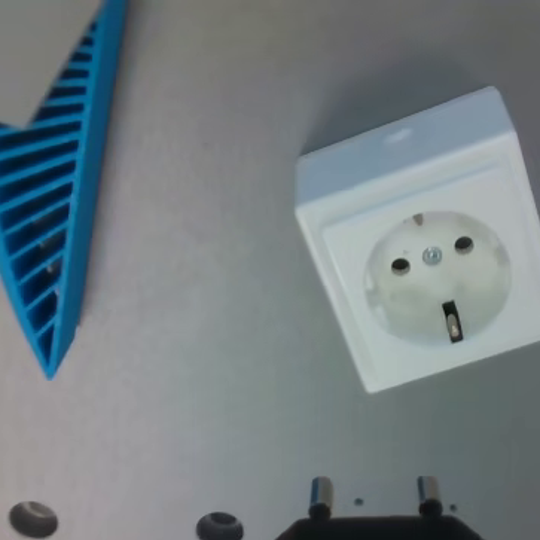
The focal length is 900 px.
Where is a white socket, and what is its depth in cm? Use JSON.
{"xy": [418, 219], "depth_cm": 23.8}
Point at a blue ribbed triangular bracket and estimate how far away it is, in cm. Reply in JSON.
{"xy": [34, 174], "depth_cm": 25.0}
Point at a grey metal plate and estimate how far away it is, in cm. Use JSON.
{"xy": [207, 393], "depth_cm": 31.6}
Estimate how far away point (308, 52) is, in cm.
26.3
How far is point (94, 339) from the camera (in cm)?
30.6
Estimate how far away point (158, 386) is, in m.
0.315
